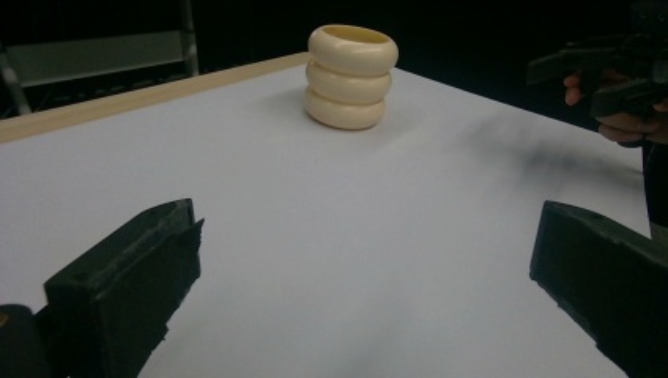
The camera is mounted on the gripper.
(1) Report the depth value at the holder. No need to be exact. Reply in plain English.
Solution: Roughly 36 cm from the viewpoint.
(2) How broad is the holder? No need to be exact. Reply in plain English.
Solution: My estimate is 10 cm.
